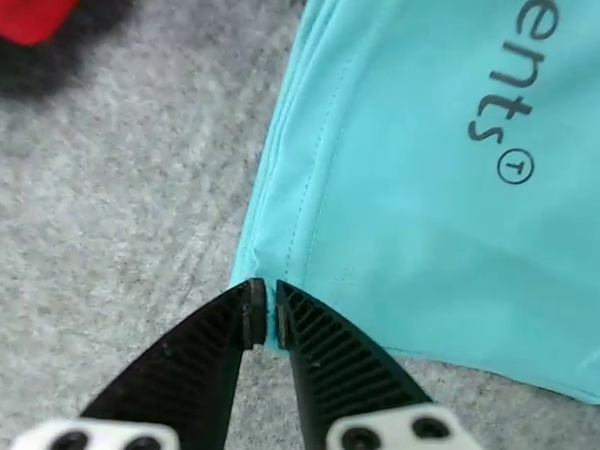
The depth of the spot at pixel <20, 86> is 14.4 centimeters.
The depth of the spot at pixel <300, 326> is 10.9 centimeters.
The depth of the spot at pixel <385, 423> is 7.6 centimeters.
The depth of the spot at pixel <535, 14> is 13.9 centimeters.
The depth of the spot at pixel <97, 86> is 14.4 centimeters.
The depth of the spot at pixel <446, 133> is 14.7 centimeters.
